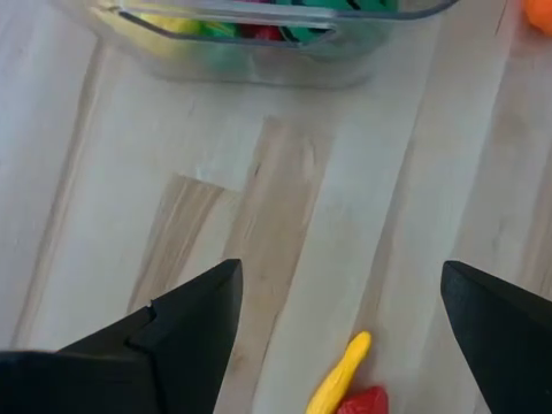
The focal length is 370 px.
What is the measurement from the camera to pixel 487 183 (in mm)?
221

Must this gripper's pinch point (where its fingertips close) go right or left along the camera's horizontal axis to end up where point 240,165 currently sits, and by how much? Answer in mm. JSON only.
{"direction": "left", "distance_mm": 40}

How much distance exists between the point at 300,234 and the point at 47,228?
14.5cm

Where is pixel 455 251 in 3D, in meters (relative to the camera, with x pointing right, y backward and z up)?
(0.112, -0.222, -0.028)

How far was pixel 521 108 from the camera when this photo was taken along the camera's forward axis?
22.0 cm

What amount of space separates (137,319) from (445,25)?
0.782 ft

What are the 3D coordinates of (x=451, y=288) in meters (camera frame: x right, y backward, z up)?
(0.048, -0.098, -0.022)

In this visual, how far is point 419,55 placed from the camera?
0.724 feet

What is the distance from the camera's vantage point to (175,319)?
0.071 m

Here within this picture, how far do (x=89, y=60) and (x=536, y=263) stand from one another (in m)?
0.298

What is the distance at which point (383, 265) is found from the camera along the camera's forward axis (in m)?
0.223

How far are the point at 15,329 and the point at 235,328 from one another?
19.1 cm

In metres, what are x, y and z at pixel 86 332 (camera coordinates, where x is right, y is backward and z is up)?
(-0.109, -0.225, -0.073)

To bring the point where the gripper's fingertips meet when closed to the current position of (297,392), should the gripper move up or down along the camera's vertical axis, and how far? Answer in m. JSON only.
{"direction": "down", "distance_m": 0.093}

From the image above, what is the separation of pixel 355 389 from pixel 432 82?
0.195 metres

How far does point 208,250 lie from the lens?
0.224 metres

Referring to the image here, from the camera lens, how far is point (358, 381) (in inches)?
8.80

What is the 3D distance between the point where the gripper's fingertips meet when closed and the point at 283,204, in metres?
0.118

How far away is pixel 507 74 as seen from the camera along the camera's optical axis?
220 mm

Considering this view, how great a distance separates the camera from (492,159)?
0.725ft

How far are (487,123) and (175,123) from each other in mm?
190

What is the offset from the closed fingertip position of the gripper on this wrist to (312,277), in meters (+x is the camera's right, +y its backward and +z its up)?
(0.002, -0.115, -0.023)
